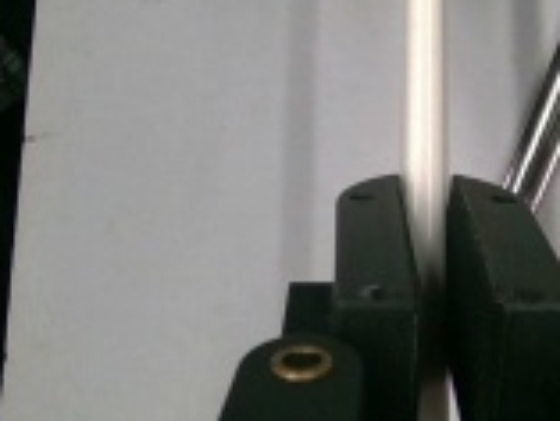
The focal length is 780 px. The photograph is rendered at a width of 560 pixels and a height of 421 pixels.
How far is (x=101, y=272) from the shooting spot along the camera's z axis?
17.6 cm

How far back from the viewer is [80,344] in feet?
0.567

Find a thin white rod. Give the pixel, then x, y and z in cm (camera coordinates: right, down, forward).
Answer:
(422,23), at (1.8, -2.4, 9.6)

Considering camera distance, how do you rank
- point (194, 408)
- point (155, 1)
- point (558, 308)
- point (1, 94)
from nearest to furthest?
point (558, 308) → point (194, 408) → point (155, 1) → point (1, 94)

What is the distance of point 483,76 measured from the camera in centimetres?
17.3

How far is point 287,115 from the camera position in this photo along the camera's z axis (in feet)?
0.585

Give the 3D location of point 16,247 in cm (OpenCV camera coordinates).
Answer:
(-5.9, 0.8, 18.0)

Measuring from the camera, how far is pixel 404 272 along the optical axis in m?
0.077

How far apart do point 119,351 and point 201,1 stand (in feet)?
0.277

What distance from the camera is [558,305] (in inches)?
2.73

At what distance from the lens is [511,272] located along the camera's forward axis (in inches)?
2.93

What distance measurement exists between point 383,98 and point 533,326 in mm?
112

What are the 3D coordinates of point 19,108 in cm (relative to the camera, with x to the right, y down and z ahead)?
(-9.4, -3.7, 28.9)

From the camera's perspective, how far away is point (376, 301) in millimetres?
73

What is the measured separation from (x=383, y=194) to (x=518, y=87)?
0.091 metres

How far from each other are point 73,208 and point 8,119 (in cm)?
12.5

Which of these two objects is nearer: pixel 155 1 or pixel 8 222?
pixel 155 1

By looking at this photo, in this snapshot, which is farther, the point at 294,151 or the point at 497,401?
the point at 294,151
